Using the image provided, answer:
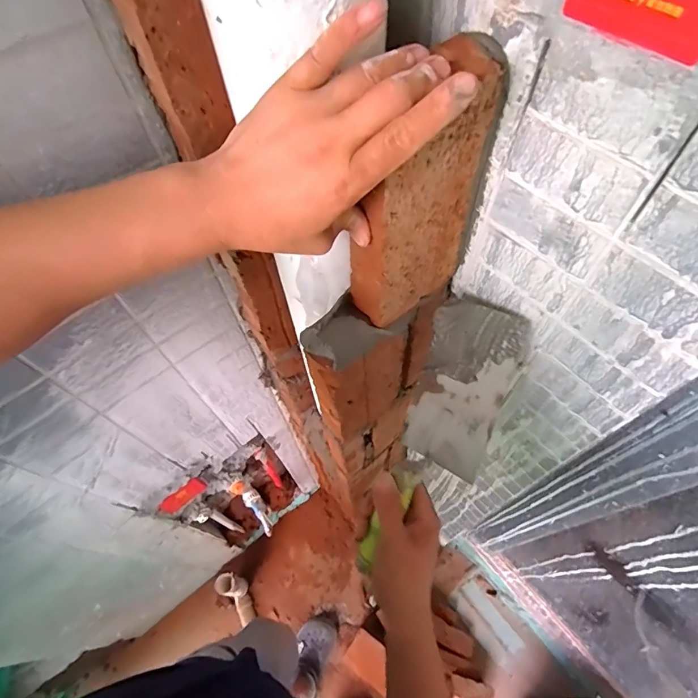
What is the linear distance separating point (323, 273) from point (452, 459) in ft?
0.778

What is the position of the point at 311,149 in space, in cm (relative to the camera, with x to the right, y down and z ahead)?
(-2.1, -11.4, 24.3)

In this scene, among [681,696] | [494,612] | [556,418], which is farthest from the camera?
[494,612]

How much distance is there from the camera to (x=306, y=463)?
120.8cm

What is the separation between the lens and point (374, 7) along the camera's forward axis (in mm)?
215

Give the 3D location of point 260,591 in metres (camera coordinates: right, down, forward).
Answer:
(-0.282, 0.775, 1.361)

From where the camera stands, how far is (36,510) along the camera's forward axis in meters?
0.560

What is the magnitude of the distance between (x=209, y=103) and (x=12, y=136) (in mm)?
131

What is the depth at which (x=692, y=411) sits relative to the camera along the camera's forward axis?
0.398 metres

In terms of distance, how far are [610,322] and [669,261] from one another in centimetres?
7.2

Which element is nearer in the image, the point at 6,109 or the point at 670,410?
the point at 6,109

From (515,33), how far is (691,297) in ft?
0.667

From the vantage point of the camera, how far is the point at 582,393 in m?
0.414

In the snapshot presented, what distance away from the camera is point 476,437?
1.441ft

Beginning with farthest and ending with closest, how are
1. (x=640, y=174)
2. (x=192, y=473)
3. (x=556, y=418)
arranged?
(x=192, y=473) > (x=556, y=418) > (x=640, y=174)

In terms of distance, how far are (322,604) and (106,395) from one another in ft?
3.667

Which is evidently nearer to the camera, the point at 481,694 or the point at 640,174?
the point at 640,174

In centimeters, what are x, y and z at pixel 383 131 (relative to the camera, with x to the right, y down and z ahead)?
(1.9, -12.1, 23.6)

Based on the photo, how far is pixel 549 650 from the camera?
1.199 metres

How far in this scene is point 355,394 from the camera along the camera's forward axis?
497 mm

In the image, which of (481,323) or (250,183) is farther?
(481,323)

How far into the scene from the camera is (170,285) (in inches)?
17.89

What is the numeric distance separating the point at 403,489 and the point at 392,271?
8.31 inches
